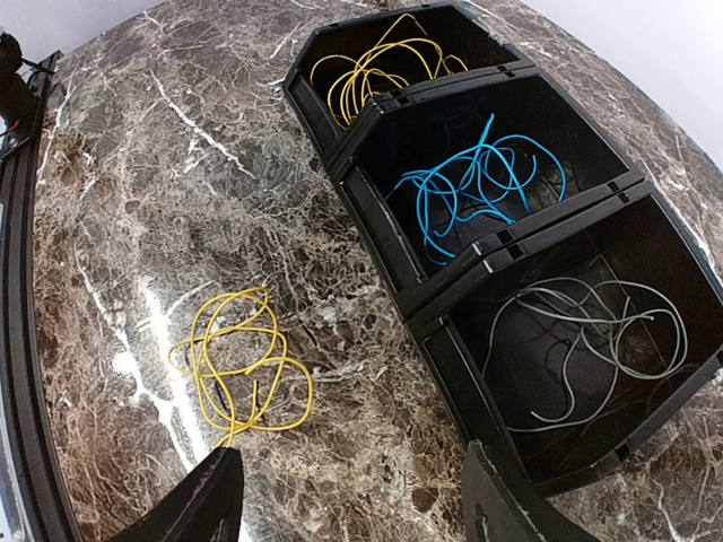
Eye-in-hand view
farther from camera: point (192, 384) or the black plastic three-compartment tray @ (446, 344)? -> point (192, 384)
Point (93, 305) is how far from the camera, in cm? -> approximately 27.1 centimeters
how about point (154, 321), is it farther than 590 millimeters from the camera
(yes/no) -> no
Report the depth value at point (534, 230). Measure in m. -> approximately 0.183 meters
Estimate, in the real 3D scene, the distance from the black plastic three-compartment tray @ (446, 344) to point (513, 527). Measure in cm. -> approximately 13.7 centimeters
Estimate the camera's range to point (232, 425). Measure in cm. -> approximately 22.6 centimeters
